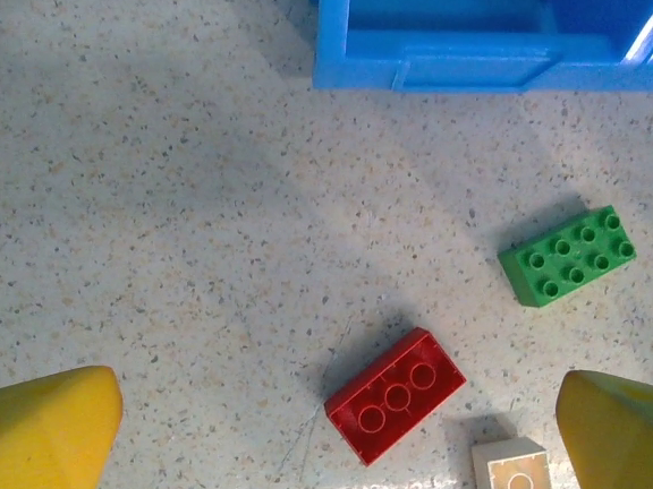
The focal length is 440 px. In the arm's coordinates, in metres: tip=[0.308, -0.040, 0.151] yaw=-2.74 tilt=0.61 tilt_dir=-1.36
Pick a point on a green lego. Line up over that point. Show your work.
Green lego: at (556, 263)
Where the gripper would land: (303, 329)
Gap right in the image: about 0.131 m
Gap up in the image: about 0.035 m
Image right, in the arm's axes = (cos(yaw), sin(yaw)) = (cos(-2.74), sin(-2.74)) = (-0.920, -0.391)
Image up, in the arm's axes = (-sin(yaw), cos(yaw)) = (0.391, -0.920)
Move = gap right * image right + gap up * image up = 0.131 * (-0.920, -0.391) + 0.035 * (0.391, -0.920) = (-0.107, -0.083) m
Goal = tip + move = (0.308, -0.040) + (-0.107, -0.083) = (0.201, -0.123) m
Distance to move = sqrt((-0.107)^2 + (-0.083)^2) = 0.135 m
Lined up before the move (within 0.02 m)? 0.135 >= 0.02, so no
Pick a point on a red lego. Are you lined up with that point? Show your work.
Red lego: at (413, 378)
Where the gripper would land: (303, 329)
Gap right in the image: about 0.053 m
Gap up in the image: about -0.023 m
Image right, in the arm's axes = (cos(yaw), sin(yaw)) = (cos(-2.74), sin(-2.74)) = (-0.920, -0.391)
Image up, in the arm's axes = (-sin(yaw), cos(yaw)) = (0.391, -0.920)
Move = gap right * image right + gap up * image up = 0.053 * (-0.920, -0.391) + (-0.023) * (0.391, -0.920) = (-0.058, 0.000) m
Goal = tip + move = (0.308, -0.040) + (-0.058, 0.000) = (0.250, -0.040) m
Distance to move = sqrt((-0.058)^2 + 0.000^2) = 0.058 m
Lined up (within 0.02 m)? 0.058 >= 0.02, so no
